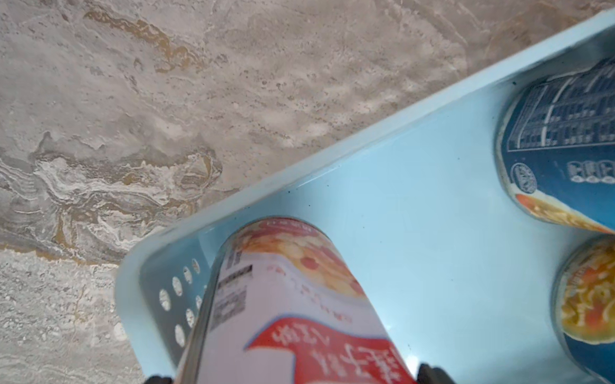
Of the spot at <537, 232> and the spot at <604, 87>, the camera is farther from the spot at <537, 232>.
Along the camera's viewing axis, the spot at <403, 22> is 0.210 metres out.
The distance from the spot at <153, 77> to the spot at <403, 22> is 0.149 metres.
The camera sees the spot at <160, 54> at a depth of 0.198 metres.
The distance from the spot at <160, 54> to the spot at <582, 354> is 0.287 metres.
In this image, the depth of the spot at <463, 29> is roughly 0.214 metres.
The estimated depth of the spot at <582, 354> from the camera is 0.207 metres.
